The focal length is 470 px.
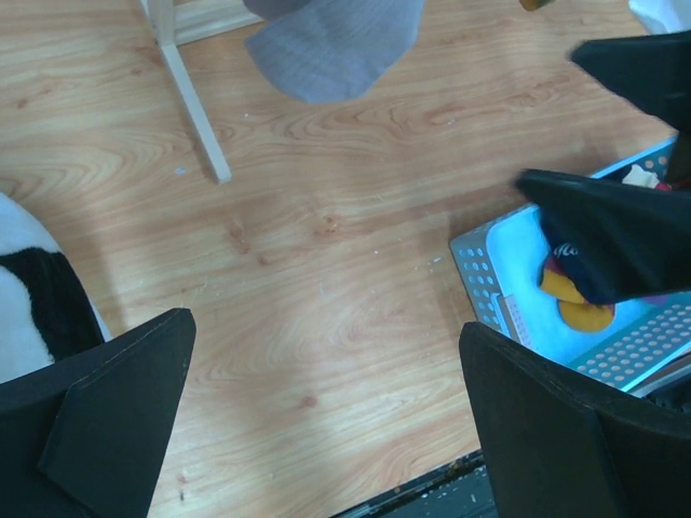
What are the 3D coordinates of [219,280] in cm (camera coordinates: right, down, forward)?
(-11.6, 1.9, 42.5)

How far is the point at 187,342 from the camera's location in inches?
5.61

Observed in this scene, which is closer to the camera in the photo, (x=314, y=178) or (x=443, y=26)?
(x=314, y=178)

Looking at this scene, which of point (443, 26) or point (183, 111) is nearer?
point (183, 111)

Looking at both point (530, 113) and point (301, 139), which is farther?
point (530, 113)

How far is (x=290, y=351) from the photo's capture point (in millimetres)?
444

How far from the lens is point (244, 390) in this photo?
427 millimetres

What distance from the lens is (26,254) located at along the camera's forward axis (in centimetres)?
25.3

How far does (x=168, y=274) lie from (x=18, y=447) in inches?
14.28

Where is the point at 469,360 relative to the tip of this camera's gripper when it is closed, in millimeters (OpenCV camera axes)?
(44, 10, -10)

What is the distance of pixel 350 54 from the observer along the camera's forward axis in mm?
252

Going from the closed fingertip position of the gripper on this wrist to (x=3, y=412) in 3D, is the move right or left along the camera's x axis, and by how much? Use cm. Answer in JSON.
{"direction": "left", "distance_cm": 4.1}

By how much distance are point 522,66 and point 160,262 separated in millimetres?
459

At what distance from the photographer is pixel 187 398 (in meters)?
0.410

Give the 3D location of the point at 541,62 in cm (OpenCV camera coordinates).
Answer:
(23.2, -23.4, 56.3)

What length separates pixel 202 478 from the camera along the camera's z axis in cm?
41.1

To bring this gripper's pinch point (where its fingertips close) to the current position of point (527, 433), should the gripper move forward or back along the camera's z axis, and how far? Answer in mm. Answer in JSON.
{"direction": "back", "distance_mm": 50}

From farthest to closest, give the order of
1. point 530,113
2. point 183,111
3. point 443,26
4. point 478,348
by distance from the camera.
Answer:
point 530,113
point 443,26
point 183,111
point 478,348

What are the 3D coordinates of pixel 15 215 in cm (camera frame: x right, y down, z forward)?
(-20.9, -2.8, 28.3)

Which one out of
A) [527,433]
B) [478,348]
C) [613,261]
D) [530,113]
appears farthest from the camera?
[530,113]

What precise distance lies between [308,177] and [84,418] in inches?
15.41

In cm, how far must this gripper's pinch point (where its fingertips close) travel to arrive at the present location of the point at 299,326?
30.5

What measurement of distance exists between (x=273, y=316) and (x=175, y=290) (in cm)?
9.3

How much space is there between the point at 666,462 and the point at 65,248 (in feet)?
1.402

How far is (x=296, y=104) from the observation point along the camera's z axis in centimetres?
45.7

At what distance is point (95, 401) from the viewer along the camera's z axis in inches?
3.38

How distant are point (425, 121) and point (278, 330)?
27.1cm
